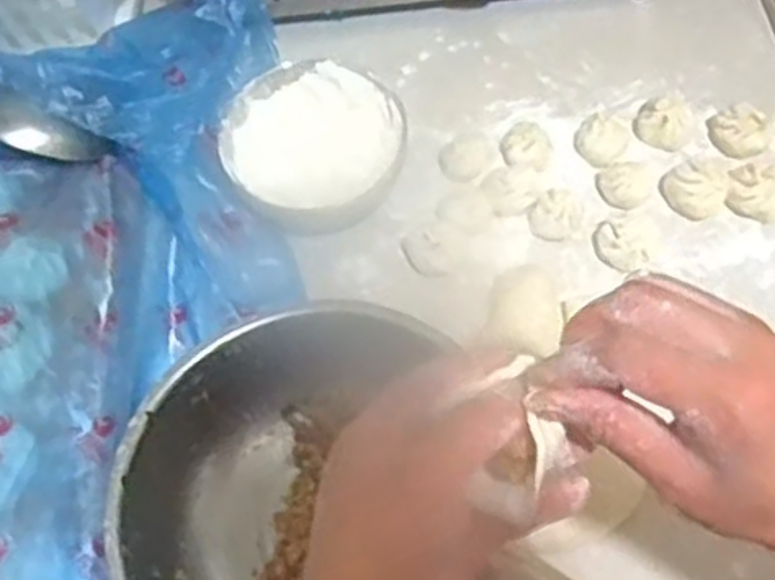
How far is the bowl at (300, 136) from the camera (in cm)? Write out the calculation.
Endpoints: (217, 146), (405, 146)
True span ≈ 14.4 cm
Span in pixels = 405 - 217 = 188 px
Focal length ≈ 970 px
Distance from the camera = focal length × true span / span in pixels = 970 × 14.4 / 188 = 74.3 cm
